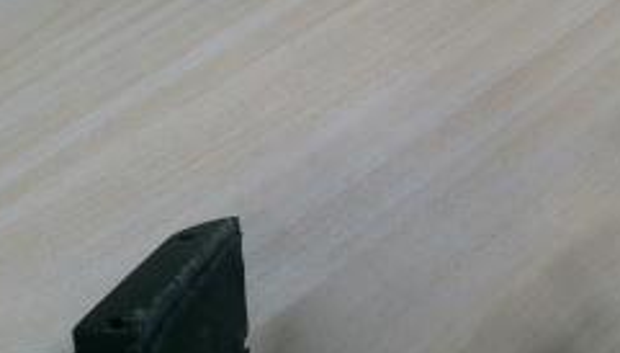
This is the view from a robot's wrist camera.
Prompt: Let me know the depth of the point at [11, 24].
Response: 6.5 in.

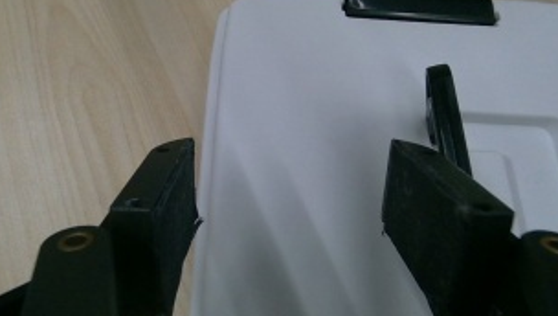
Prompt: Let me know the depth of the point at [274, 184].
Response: 5.7 in.

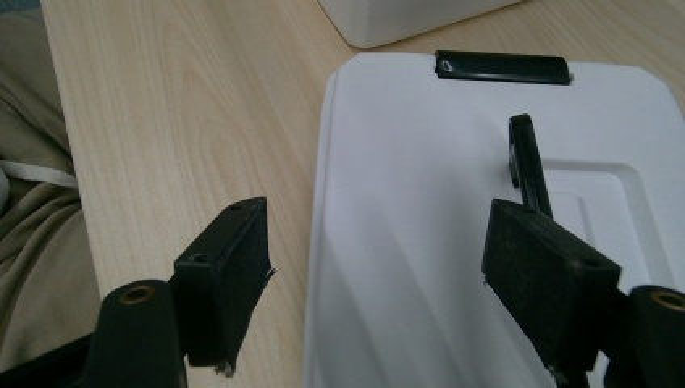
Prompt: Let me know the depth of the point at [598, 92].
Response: 6.9 in.

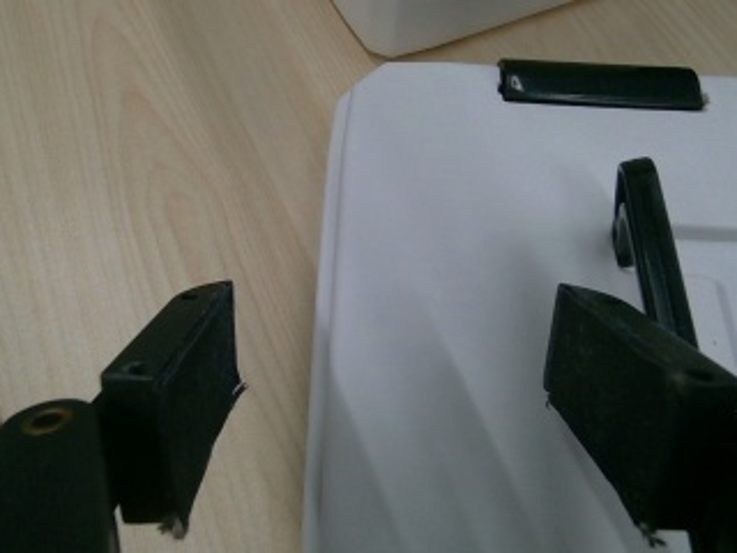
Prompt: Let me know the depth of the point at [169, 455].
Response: 2.7 in.

